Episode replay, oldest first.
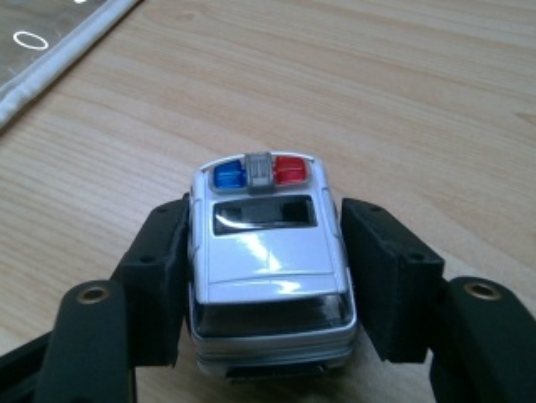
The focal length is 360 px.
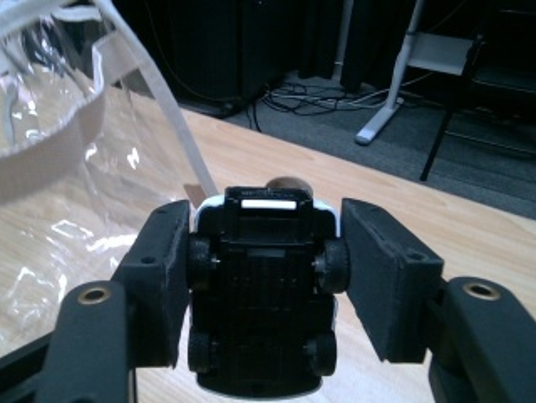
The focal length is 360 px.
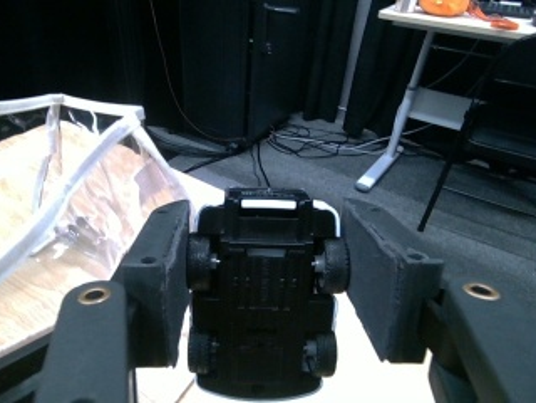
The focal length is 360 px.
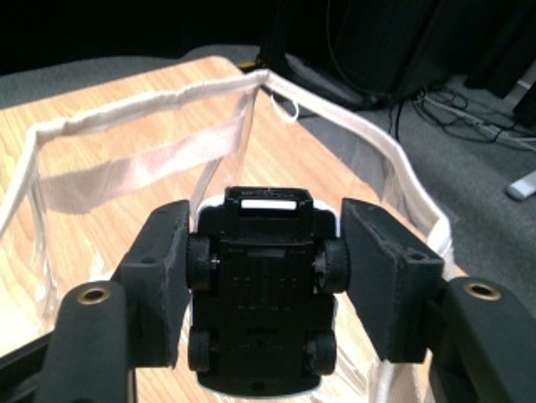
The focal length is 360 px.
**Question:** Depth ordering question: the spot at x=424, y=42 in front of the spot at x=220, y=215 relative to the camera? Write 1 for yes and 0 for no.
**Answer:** 0

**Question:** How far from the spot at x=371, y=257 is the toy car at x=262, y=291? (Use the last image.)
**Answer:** 2.9 cm

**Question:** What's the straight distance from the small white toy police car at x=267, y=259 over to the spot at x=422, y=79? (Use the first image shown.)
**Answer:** 12.4 cm

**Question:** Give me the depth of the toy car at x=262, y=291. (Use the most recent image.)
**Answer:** 9.5 cm

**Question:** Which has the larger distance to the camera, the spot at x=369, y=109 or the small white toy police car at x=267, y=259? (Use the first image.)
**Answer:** the spot at x=369, y=109

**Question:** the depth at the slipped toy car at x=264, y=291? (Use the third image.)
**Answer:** 9.5 cm

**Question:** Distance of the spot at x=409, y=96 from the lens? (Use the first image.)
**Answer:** 15.5 cm

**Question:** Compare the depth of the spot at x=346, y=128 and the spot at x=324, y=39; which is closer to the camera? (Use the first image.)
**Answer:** the spot at x=346, y=128

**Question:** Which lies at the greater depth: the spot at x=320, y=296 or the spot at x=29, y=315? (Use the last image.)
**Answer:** the spot at x=29, y=315

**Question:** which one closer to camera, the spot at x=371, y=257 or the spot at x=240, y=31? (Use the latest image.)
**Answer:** the spot at x=371, y=257

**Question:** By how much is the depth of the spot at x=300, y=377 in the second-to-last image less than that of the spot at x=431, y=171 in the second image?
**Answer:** 140.3 cm

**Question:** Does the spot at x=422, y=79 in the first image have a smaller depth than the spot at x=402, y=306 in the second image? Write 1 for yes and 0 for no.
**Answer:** 0

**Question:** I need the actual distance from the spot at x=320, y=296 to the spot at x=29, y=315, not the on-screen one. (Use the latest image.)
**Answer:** 29.0 cm

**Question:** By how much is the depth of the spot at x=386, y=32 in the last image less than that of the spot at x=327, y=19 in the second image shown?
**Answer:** 58.8 cm

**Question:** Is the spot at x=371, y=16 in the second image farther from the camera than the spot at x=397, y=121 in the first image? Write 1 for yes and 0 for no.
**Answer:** 1

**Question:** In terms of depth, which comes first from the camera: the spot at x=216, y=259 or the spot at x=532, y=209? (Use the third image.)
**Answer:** the spot at x=216, y=259

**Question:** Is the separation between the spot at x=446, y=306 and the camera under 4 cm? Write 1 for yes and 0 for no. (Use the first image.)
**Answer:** 0

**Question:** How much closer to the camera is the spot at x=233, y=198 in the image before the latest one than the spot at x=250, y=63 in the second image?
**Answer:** 155.8 cm

